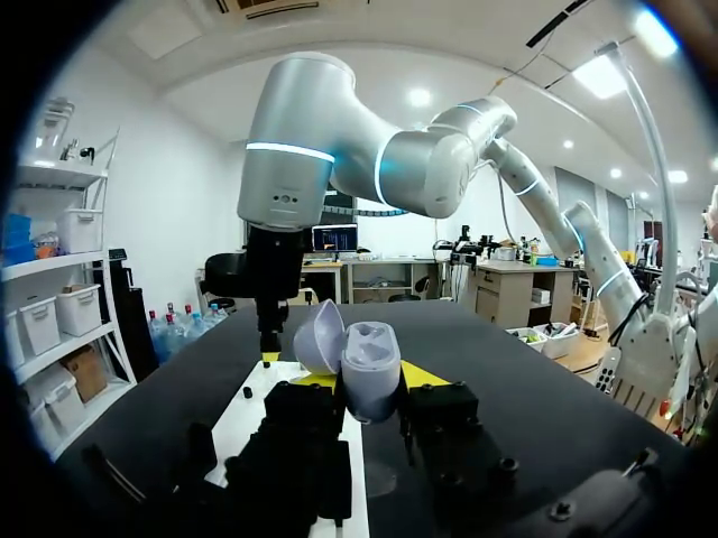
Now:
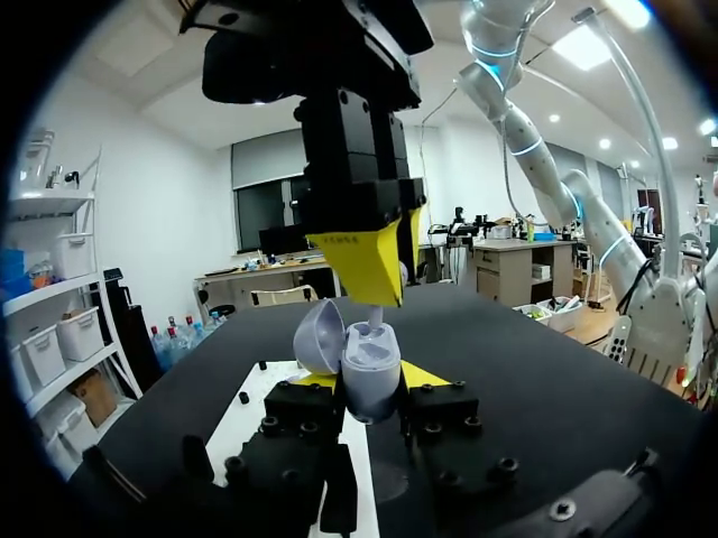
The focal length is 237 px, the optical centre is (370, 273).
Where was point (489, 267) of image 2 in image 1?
[490, 287]
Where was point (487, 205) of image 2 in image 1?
[493, 225]
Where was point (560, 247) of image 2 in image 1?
[562, 273]
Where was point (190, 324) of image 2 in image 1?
[188, 313]
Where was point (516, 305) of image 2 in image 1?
[513, 327]
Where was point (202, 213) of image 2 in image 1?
[211, 205]
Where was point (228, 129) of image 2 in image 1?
[244, 122]
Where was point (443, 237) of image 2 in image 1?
[447, 253]
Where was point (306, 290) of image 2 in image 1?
[308, 293]
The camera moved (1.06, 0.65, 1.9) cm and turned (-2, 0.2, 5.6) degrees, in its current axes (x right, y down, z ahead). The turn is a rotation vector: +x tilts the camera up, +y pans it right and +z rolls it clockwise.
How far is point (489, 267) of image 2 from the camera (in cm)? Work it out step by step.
Same point in image 1: (490, 287)
Lens distortion: too large to triangulate
Estimated depth ≈ 175.4 cm
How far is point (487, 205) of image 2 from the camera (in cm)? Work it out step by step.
Same point in image 1: (493, 225)
Lens distortion: too large to triangulate
Estimated depth ≈ 264.1 cm
